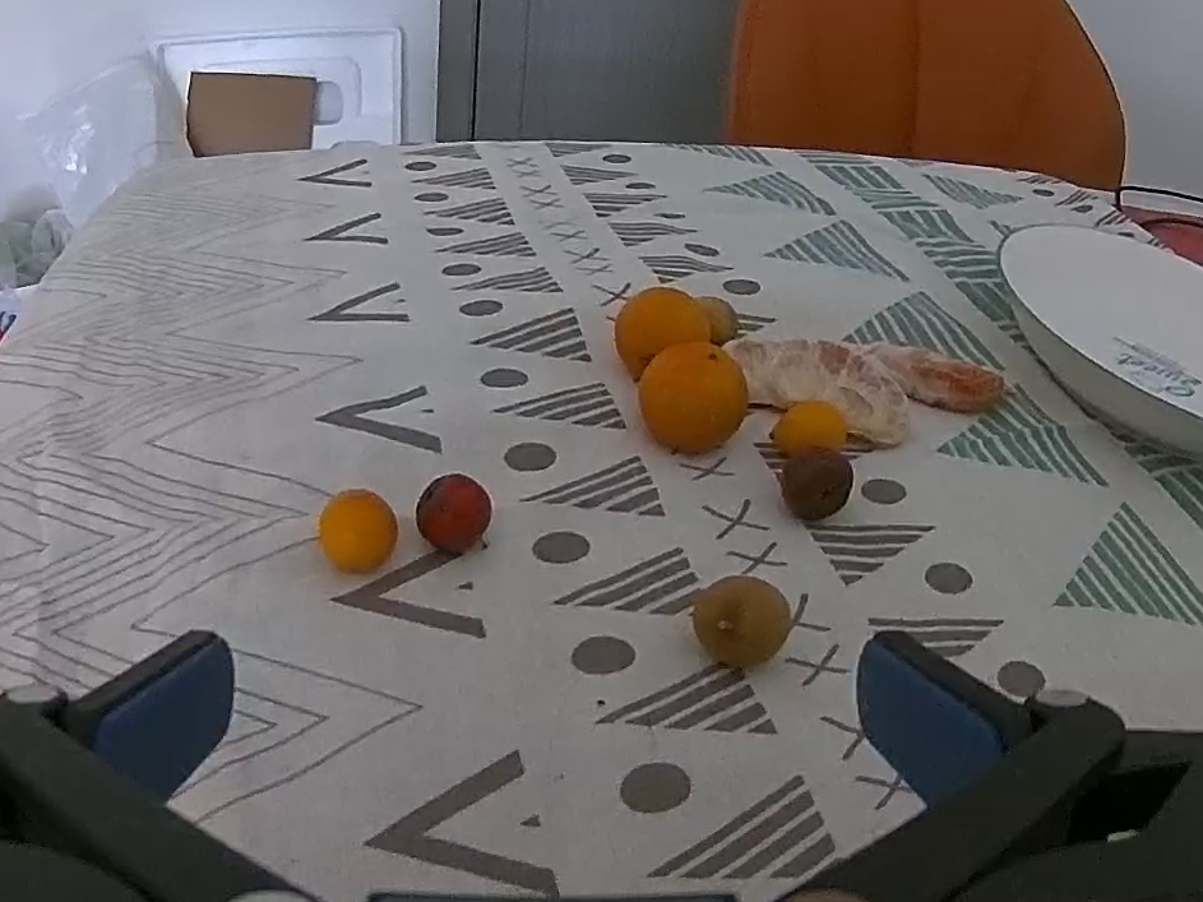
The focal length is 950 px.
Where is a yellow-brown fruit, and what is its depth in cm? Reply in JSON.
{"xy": [739, 620], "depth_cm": 26.1}
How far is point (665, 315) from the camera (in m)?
0.372
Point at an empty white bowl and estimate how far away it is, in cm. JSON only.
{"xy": [1173, 360], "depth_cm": 43.7}
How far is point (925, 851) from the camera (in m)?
0.066
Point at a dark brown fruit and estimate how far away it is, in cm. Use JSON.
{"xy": [815, 481], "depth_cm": 31.7}
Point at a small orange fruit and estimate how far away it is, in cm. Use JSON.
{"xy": [356, 531], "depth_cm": 28.1}
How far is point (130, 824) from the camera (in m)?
0.068
